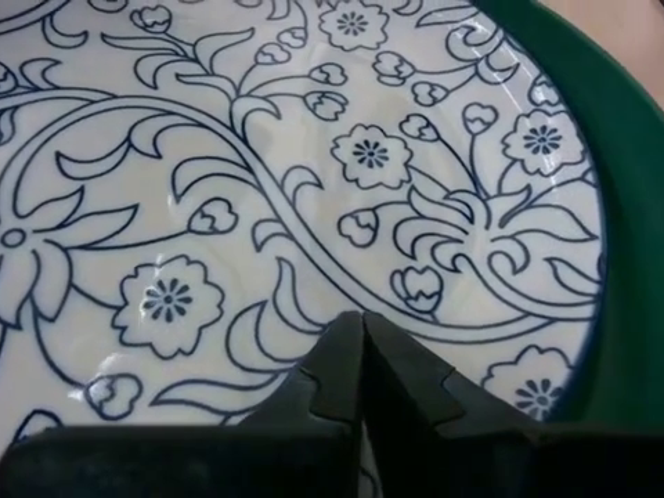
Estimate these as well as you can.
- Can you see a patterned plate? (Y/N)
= Y
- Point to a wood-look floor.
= not in this picture
